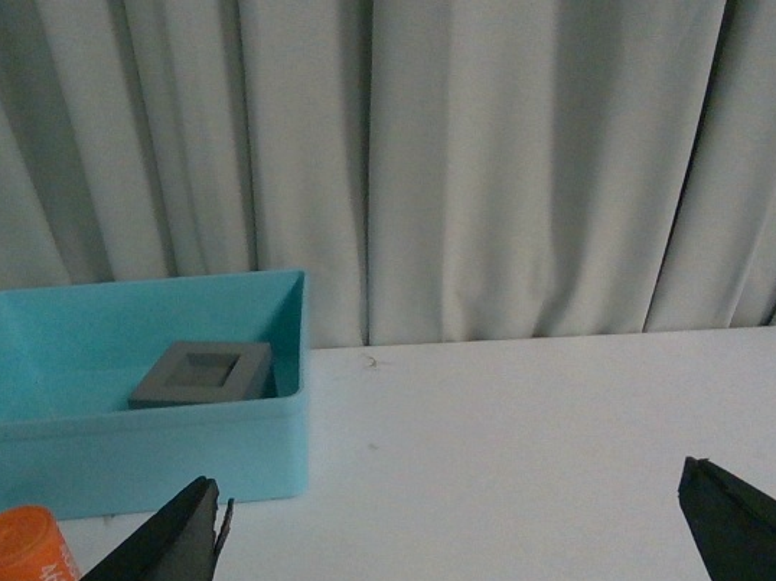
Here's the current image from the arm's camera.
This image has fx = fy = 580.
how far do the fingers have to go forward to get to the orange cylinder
That'd be 13.7 centimetres.

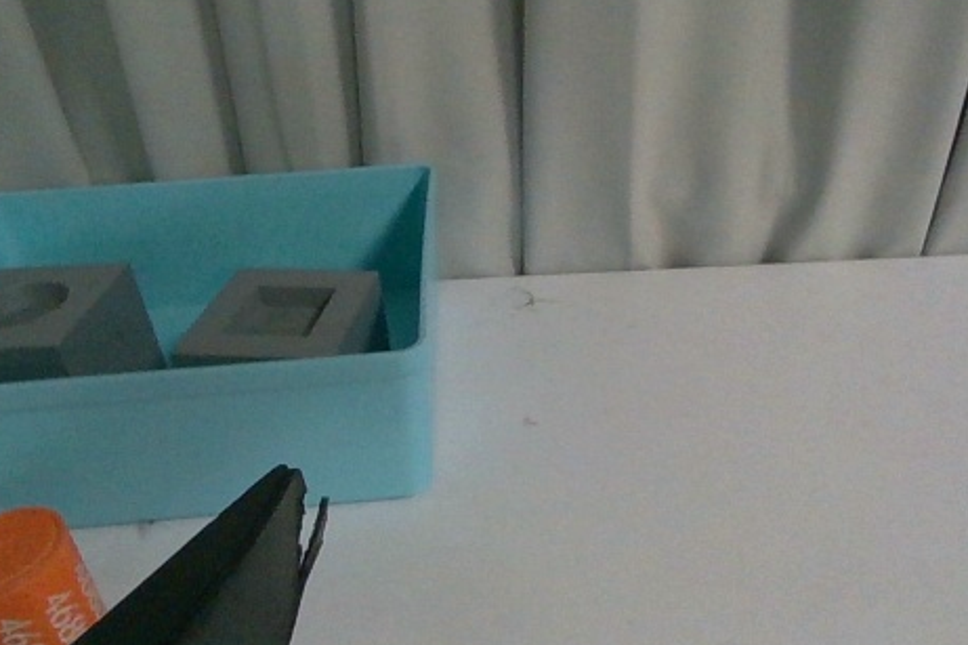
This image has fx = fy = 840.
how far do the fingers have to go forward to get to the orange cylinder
That'd be 13.8 centimetres.

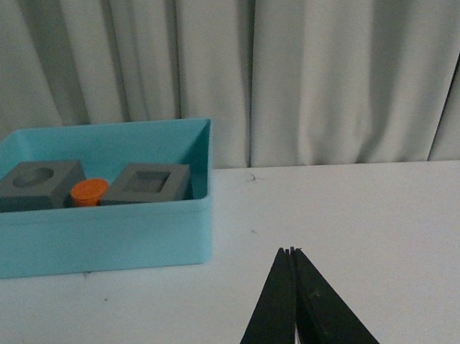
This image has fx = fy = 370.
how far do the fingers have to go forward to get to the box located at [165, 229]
That'd be 25.2 centimetres.

